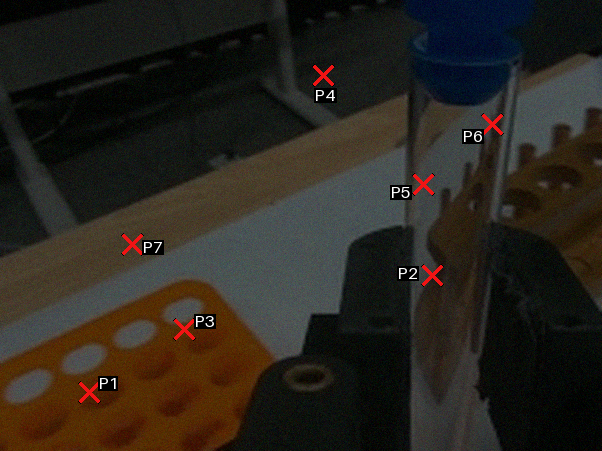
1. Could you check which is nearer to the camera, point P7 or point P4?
point P7
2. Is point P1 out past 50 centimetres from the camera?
no
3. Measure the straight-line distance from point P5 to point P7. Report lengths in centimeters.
39.7
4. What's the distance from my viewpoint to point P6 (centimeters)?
6.7
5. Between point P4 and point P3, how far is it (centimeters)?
193.3
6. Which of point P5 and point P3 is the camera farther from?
point P3
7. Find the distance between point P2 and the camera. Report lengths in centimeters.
7.8
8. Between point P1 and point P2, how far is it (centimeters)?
21.6
